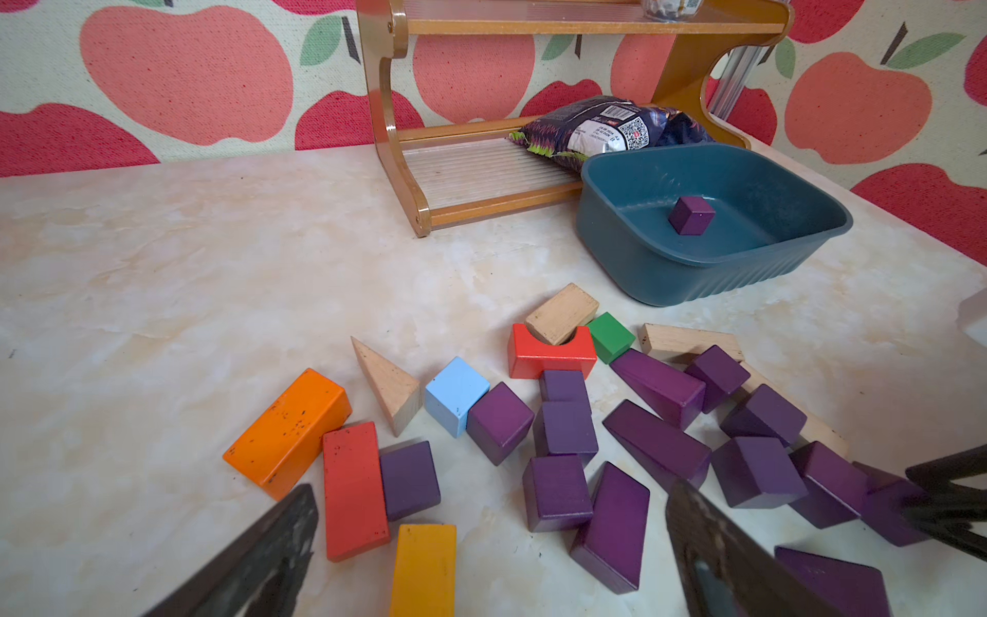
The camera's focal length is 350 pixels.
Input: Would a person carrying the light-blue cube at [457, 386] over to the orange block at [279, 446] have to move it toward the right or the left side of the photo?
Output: left
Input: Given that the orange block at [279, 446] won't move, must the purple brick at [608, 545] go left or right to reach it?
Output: left
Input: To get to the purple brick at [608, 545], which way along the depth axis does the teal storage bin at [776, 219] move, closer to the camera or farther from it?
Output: closer
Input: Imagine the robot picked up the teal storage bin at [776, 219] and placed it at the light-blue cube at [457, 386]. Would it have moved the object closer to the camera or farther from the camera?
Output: closer
